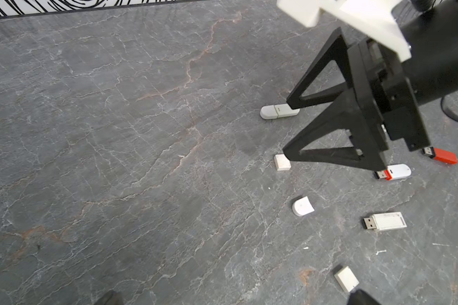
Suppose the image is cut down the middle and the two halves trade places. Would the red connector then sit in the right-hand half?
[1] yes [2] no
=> [2]
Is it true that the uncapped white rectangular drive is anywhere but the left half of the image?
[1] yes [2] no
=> [1]
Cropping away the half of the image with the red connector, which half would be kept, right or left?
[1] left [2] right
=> [1]
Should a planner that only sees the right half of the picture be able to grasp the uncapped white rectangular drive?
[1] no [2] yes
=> [2]
